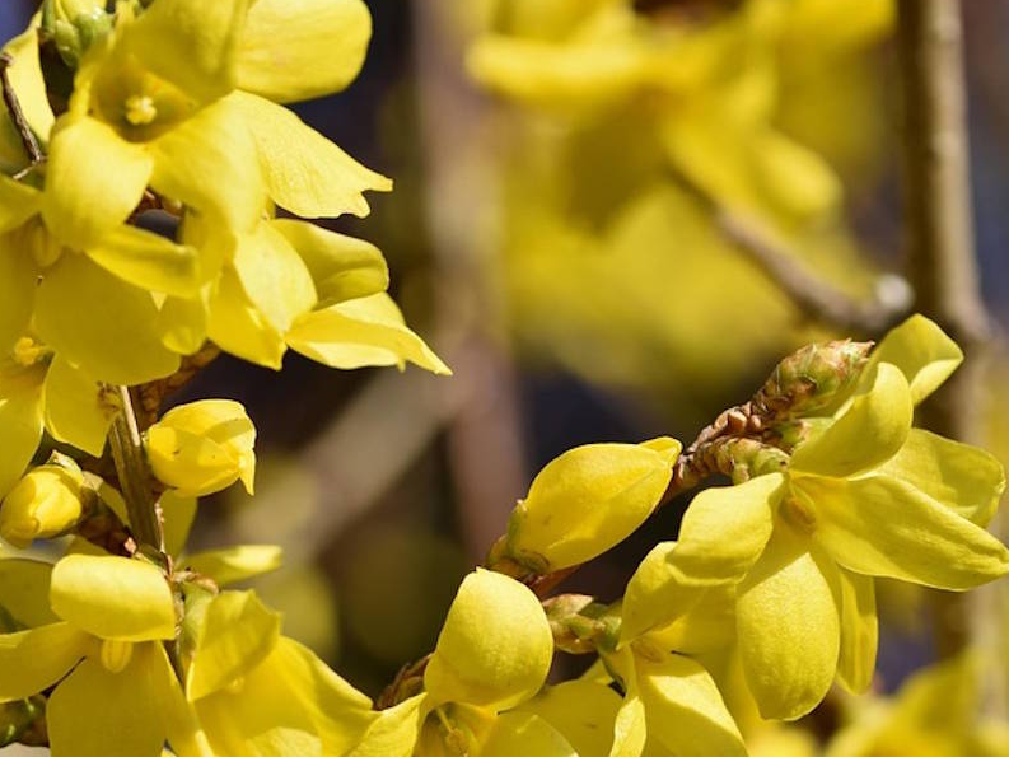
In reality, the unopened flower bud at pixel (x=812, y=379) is 0.005 meters wide.
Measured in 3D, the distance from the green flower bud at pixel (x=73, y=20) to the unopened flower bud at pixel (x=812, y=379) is 0.066 meters.
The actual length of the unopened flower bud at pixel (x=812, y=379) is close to 0.011 meters.
